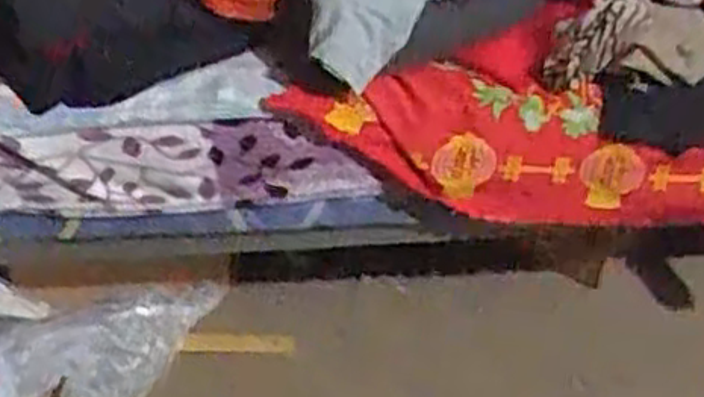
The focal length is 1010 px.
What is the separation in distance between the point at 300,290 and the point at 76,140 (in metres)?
0.446

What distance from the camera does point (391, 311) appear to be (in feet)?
4.346

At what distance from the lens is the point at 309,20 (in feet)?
3.351

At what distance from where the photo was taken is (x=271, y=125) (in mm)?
1019

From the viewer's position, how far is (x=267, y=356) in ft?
4.171

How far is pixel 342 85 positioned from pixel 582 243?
54.6 cm

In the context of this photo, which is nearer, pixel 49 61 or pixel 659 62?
pixel 49 61

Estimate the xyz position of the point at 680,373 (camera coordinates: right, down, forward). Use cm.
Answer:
(50.6, 26.9, 158.1)

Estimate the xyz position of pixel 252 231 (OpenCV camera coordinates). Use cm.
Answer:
(-10.9, 3.5, 109.5)

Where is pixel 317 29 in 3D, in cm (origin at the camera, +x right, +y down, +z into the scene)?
(-3.5, -17.2, 101.8)

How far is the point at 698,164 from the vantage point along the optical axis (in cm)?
110.5

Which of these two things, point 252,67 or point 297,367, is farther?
point 297,367

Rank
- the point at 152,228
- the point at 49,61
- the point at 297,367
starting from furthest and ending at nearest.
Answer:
1. the point at 297,367
2. the point at 152,228
3. the point at 49,61

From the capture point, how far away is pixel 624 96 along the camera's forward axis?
1129 millimetres

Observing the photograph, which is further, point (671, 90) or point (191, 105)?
point (671, 90)

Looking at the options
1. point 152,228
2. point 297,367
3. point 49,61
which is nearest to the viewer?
point 49,61

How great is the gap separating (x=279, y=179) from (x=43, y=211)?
0.798 feet

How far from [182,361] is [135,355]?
0.243ft

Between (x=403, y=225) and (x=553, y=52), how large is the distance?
9.79 inches

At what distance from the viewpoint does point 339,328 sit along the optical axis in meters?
1.318

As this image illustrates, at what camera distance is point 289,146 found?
1045 millimetres

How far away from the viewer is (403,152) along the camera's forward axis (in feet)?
3.484

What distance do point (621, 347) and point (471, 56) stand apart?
626 mm
